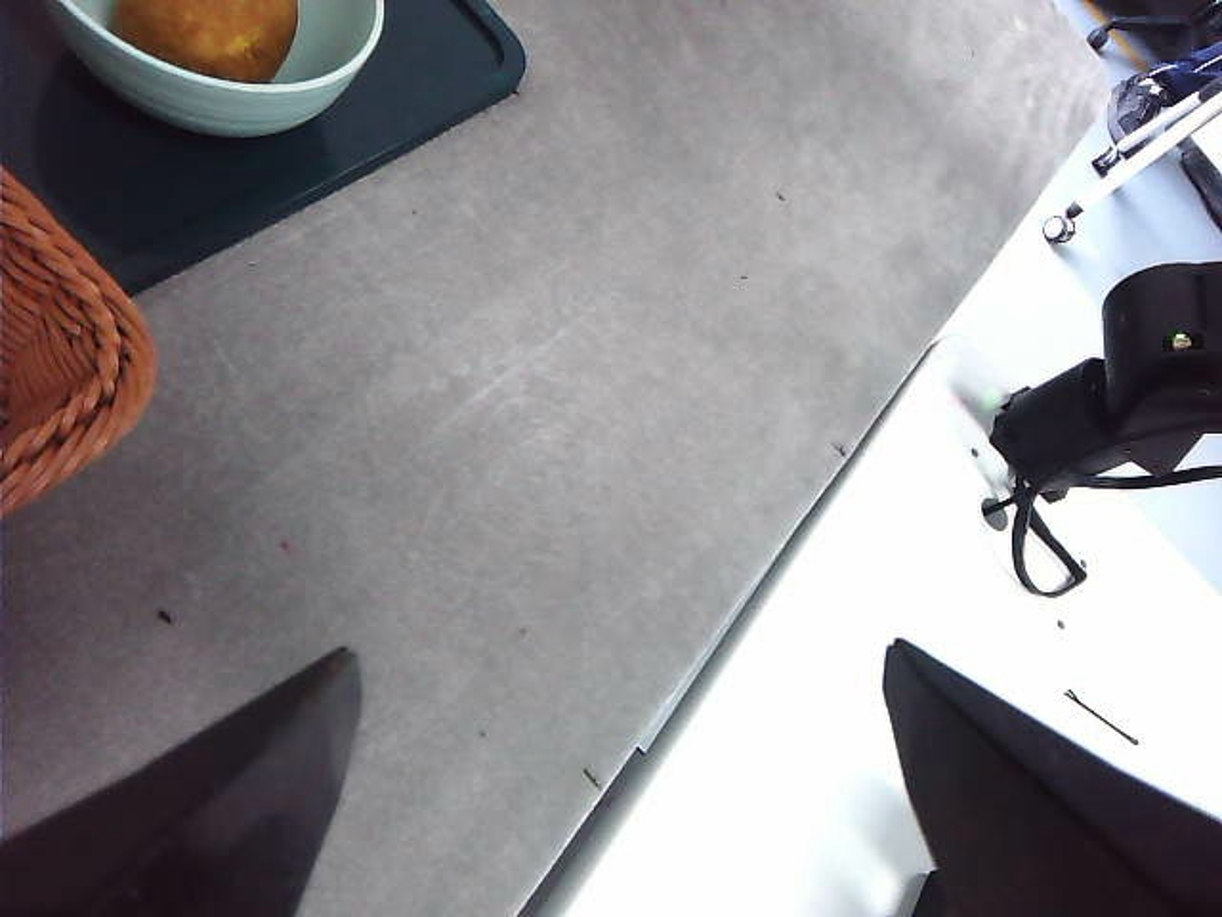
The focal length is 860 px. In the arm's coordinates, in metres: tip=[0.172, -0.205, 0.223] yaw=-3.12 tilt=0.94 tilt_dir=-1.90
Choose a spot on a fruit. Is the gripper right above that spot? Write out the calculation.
Fruit: at (207, 31)
Going straight down, the gripper lands at: (372, 823)
Offset right in the image ≈ -0.104 m
Offset up in the image ≈ 0.251 m
Image right, in the arm's axes = (cos(yaw), sin(yaw)) = (cos(-3.12), sin(-3.12)) = (-1.000, -0.022)
Image up, in the arm's axes = (-sin(yaw), cos(yaw)) = (0.022, -1.000)
Move = offset right × image right + offset up × image up = -0.104 × (-1.000, -0.022) + 0.251 × (0.022, -1.000) = (0.110, -0.249) m
Goal = tip + move = (0.172, -0.205) + (0.110, -0.249) = (0.282, -0.454) m
Length of the move = √(0.110² + (-0.249)²) = 0.272 m
Lined up (within 0.02 m)? 0.272 ≥ 0.02, so no
